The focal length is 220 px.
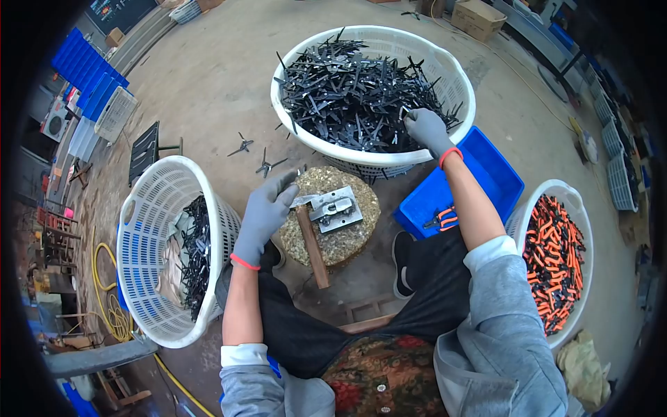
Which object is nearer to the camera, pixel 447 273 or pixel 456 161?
pixel 456 161

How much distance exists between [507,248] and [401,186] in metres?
0.607

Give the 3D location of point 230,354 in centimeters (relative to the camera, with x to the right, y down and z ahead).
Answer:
(-17.5, 21.9, 25.7)

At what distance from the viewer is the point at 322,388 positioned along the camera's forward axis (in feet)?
0.767

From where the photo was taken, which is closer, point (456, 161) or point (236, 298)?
point (236, 298)

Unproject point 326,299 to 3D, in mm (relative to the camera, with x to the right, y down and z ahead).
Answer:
(-53, 314, 773)

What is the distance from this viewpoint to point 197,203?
78.3 centimetres

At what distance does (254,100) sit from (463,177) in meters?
1.130

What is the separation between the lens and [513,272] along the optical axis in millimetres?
217

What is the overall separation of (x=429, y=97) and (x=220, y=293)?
857 mm

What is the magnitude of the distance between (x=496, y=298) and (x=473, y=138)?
76.2 centimetres

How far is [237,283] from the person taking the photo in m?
0.281

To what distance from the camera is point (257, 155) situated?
2.997 ft

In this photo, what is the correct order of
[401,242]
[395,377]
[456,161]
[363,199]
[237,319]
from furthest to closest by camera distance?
[401,242]
[363,199]
[456,161]
[237,319]
[395,377]

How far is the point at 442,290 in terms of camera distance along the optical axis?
372 millimetres

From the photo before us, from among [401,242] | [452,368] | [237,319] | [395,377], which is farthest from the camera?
[401,242]

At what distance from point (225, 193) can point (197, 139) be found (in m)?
0.497

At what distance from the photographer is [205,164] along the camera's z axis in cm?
94.7

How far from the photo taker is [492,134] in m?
0.857

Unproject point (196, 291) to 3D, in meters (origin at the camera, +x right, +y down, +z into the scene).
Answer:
(-0.485, 0.250, 0.574)

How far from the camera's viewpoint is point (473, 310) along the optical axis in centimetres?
23.7

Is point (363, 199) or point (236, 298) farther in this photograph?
point (363, 199)

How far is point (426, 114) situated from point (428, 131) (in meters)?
0.043
